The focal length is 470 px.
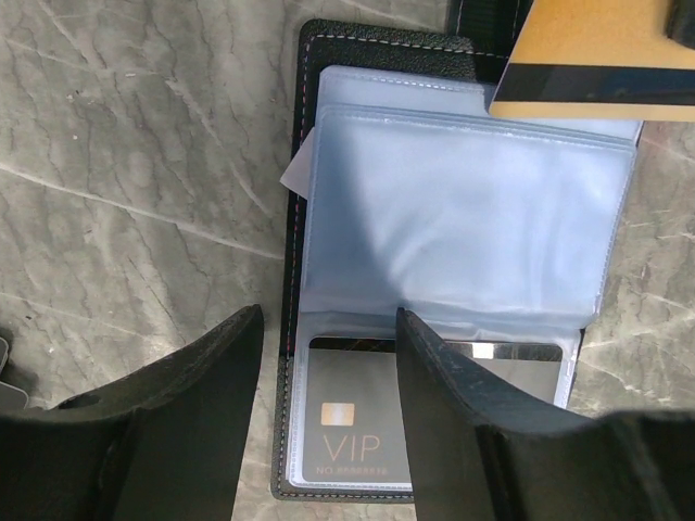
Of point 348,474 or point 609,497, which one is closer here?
point 609,497

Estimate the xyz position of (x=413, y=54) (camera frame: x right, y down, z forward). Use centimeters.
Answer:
(1.8, -5.7, 13.0)

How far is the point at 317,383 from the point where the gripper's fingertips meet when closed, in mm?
25

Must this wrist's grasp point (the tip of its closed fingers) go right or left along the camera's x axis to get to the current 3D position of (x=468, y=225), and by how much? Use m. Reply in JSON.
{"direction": "right", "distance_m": 0.042}

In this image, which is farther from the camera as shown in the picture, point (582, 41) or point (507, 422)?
point (582, 41)

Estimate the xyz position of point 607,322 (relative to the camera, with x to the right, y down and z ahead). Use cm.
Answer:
(9.2, 2.2, 16.4)

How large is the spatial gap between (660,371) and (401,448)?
0.101 metres

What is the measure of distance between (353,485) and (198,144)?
0.413 feet

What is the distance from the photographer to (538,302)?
14.9cm

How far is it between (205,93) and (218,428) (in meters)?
0.089

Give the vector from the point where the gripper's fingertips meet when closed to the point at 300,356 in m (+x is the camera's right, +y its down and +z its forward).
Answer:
(-0.010, 0.014, 0.007)

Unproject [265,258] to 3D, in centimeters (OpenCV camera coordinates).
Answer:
(-2.6, -0.1, 14.8)

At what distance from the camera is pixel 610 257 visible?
0.513 ft

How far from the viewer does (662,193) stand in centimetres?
15.1

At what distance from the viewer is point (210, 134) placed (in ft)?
0.442

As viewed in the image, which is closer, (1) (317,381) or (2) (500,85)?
(2) (500,85)

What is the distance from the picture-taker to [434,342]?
0.110m

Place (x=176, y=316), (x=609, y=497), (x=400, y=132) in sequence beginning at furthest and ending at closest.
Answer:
(x=176, y=316) > (x=400, y=132) > (x=609, y=497)

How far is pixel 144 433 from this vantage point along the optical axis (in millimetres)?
62

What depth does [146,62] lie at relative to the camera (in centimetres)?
12.8

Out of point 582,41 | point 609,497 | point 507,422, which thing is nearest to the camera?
point 609,497

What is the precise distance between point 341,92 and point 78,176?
8.0cm

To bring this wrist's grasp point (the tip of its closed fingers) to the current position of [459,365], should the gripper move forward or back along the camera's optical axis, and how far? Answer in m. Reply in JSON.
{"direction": "back", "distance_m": 0.053}

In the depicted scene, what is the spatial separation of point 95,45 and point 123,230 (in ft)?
0.169

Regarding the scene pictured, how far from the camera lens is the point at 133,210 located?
0.140 meters

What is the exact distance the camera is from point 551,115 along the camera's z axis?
0.129 metres

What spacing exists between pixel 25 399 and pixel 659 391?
0.224m
